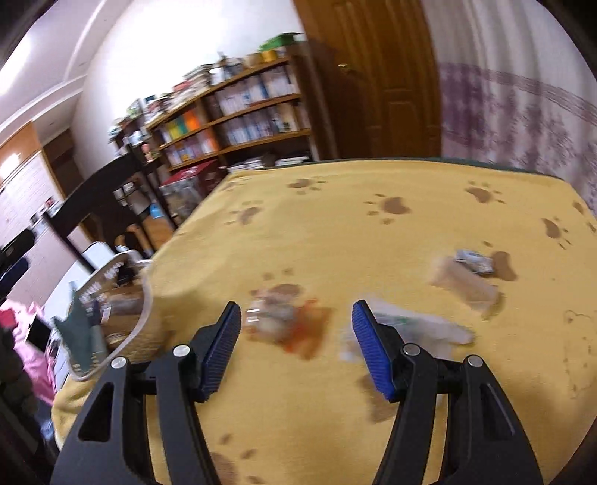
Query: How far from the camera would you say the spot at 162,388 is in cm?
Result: The depth is 5.1cm.
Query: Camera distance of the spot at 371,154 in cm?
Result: 153.3cm, roughly.
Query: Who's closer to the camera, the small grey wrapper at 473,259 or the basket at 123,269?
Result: The small grey wrapper is closer to the camera.
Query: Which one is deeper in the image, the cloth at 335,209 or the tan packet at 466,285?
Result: Looks like the cloth.
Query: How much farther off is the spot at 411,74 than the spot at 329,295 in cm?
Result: Estimated 78.2cm.
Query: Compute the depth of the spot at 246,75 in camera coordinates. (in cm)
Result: The depth is 119.5cm.
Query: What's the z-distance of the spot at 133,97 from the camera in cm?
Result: 174.2cm or so.
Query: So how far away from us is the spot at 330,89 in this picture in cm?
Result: The spot at 330,89 sits about 128.9cm away.
